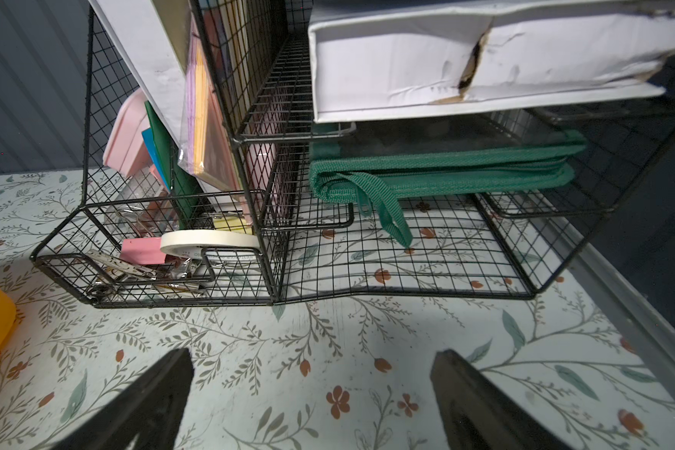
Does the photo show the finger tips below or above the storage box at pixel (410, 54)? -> below
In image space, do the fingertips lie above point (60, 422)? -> yes
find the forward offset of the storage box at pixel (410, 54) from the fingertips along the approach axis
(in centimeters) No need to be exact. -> 8
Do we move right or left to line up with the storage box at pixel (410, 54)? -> right
